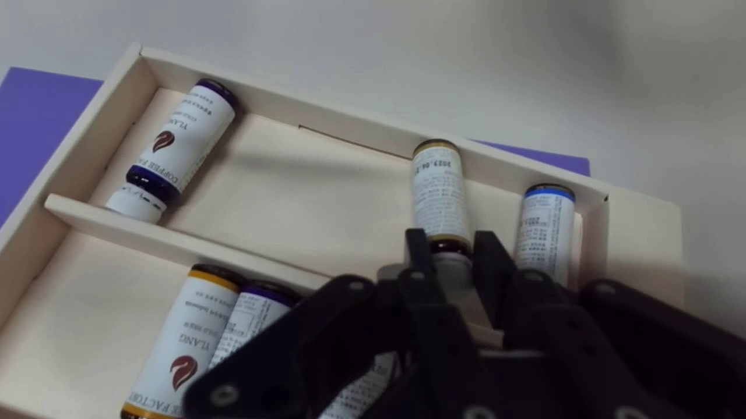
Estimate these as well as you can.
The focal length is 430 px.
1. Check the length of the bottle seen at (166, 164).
7.7 cm.
